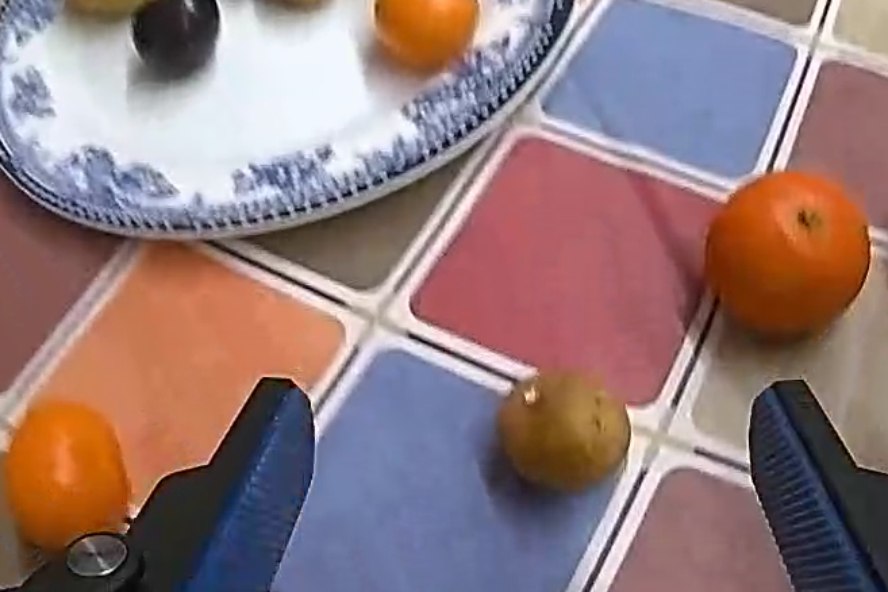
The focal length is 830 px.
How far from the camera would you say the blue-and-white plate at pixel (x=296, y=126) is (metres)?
0.243 metres
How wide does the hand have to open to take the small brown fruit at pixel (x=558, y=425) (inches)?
1.1 inches
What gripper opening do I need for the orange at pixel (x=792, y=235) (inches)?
1.6 inches
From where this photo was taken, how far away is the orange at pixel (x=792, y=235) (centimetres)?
18.5 centimetres
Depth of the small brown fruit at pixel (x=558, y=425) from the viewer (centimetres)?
16.5 centimetres
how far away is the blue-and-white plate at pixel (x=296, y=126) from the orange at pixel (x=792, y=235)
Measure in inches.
5.8 inches
